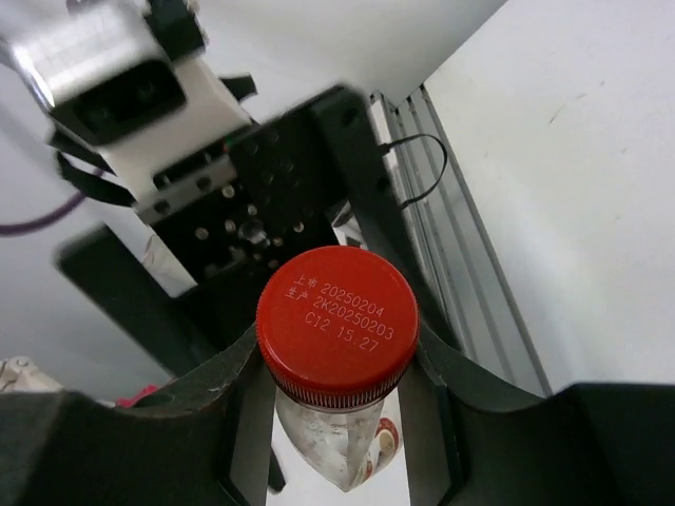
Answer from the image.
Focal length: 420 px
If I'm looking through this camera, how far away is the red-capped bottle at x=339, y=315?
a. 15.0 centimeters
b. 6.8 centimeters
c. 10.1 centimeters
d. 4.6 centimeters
c.
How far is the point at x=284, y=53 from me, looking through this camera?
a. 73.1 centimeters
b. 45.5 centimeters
a.
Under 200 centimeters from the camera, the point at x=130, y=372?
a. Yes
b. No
a.
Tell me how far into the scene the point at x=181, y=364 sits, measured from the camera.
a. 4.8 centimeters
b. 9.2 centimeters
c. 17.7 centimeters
c.
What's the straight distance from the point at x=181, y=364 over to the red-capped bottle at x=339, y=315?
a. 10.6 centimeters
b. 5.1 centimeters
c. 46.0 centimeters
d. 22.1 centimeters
a.
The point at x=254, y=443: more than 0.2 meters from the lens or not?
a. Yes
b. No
b.
